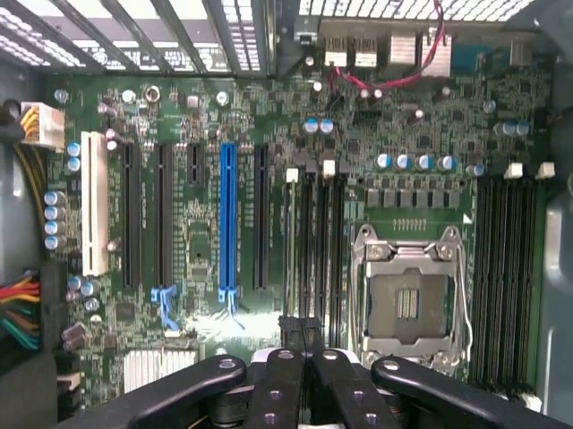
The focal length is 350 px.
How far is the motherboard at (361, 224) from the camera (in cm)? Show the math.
Physical size: about 31.4 cm
Endpoints: (50, 242), (541, 215)
Apparent size = sqrt((541 - 50)^2 + (242 - 215)^2) = 492 px
Depth = focal length * physical size / apparent size = 350 * 31.4 / 492 = 22.3 cm
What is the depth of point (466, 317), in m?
0.23
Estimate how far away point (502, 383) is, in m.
0.23
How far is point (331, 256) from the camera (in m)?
0.23
